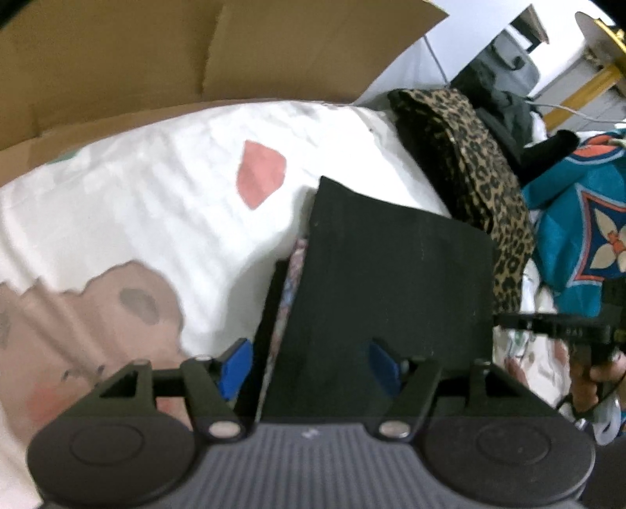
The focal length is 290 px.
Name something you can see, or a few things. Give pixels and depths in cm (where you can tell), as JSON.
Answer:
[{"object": "cardboard sheet", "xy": [157, 59], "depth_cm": 18.1}, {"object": "leopard garment", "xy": [481, 188], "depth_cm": 31.4}, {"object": "folded black garment", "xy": [387, 282], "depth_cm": 24.6}, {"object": "white printed sheet", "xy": [157, 204], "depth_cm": 21.0}, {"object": "teal patterned cloth", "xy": [579, 219]}]

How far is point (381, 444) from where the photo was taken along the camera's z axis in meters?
0.06

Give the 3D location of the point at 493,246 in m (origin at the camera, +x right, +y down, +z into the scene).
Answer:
(0.234, -0.040, 0.321)

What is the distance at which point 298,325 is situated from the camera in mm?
193

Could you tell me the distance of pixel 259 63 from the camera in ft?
0.79

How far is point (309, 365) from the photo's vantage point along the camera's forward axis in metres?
0.19

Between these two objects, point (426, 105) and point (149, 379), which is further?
point (426, 105)

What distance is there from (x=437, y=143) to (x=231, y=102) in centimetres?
26.5

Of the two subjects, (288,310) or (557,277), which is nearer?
(288,310)

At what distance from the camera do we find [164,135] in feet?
0.75

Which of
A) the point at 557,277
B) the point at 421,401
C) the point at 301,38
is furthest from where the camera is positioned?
the point at 557,277

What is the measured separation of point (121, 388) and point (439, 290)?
10.65 inches

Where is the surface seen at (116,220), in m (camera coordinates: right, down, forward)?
(-0.160, -0.047, 0.190)

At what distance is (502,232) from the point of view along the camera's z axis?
0.33 metres

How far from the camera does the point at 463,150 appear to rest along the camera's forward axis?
310mm

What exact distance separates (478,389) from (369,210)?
223 mm

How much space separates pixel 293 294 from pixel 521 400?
15.6 cm

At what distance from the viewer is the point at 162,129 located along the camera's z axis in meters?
0.23
